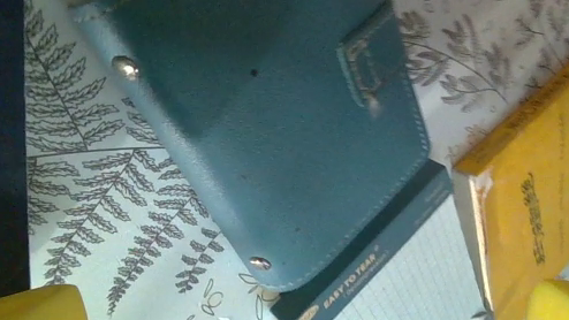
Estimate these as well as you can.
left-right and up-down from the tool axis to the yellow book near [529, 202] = Right: 4.9 inches, down: 2.7 inches
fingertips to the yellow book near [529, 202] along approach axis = 5.4 inches
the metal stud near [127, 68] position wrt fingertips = Left: 1.5 inches, up: 1.7 inches, forward: 0.9 inches
